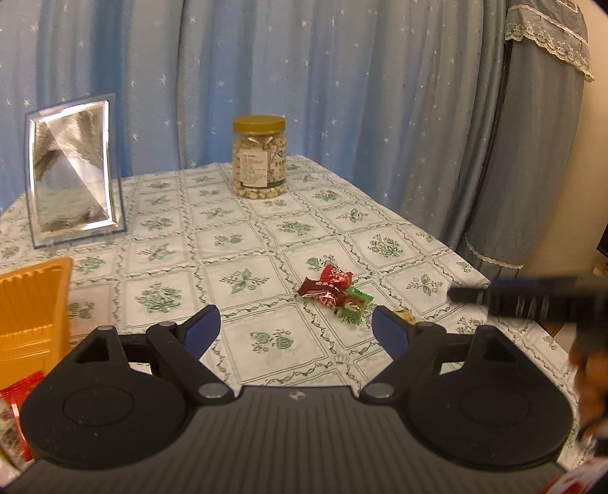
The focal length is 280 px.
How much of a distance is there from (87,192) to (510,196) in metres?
1.331

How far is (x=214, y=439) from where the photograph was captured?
1.72 inches

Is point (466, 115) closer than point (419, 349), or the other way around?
point (419, 349)

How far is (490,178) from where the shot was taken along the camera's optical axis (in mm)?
1010

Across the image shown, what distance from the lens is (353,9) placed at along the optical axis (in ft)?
2.093

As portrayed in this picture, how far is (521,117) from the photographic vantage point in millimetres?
763

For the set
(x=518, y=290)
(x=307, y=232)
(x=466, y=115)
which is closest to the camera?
(x=518, y=290)

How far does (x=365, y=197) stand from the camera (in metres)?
0.521

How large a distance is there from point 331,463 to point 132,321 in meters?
0.275

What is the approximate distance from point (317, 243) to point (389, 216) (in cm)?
15.5

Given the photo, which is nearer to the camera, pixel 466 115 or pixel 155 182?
pixel 155 182

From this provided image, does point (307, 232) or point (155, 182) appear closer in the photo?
point (307, 232)

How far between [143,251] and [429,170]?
45.48 inches

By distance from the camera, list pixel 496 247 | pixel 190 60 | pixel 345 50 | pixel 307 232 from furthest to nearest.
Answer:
1. pixel 496 247
2. pixel 345 50
3. pixel 190 60
4. pixel 307 232

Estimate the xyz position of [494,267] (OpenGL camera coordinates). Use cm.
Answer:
(91.5, -12.6, -107.6)

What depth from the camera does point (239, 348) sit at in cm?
24.0

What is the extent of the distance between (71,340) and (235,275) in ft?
0.674

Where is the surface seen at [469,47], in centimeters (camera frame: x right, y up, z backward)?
(70.2, 78.3, -78.6)

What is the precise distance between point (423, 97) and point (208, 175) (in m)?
0.845

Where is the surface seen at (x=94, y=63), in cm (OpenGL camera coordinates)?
(-48.9, 42.9, -45.2)

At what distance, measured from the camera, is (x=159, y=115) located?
558mm

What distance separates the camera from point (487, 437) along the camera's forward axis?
3.7 cm

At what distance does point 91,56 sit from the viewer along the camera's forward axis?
0.432 m
